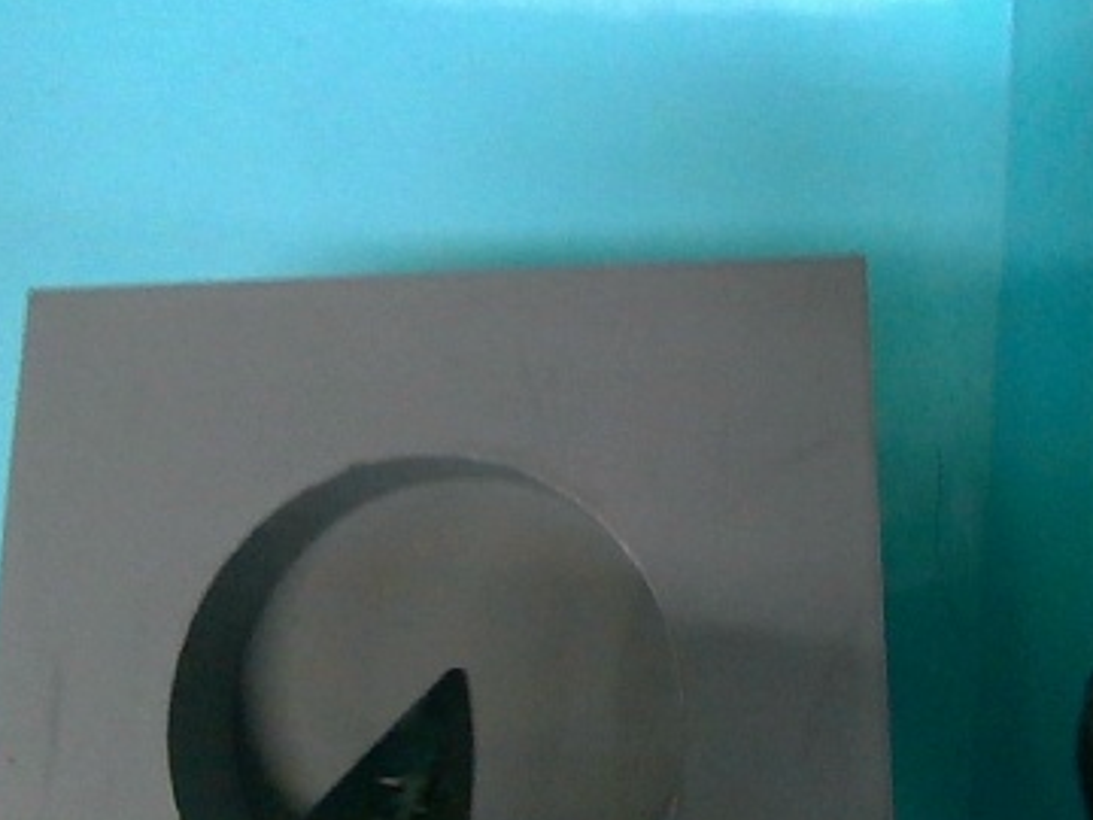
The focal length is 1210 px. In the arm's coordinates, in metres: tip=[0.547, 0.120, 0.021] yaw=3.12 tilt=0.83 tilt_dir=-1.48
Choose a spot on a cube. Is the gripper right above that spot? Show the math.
Cube: pixel (715, 602)
Going straight down, the gripper lands at: (754, 713)
Error right in the picture ≈ -0.003 m
Error up in the picture ≈ 0.010 m
Picture right, in the arm's axes = (cos(yaw), sin(yaw)) = (cos(3.12), sin(3.12)) = (-1.000, 0.022)
Picture up, in the arm's axes = (-sin(yaw), cos(yaw)) = (-0.022, -1.000)
Move = error right · picture right + error up · picture up = -0.003 · (-1.000, 0.022) + 0.010 · (-0.022, -1.000) = (0.003, -0.010) m
New position = tip + move = (0.547, 0.120) + (0.003, -0.010) = (0.550, 0.110) m
Length of the move = √(0.003² + (-0.010)²) = 0.010 m
Lined up (within 0.02 m)? 0.010 < 0.02, so yes
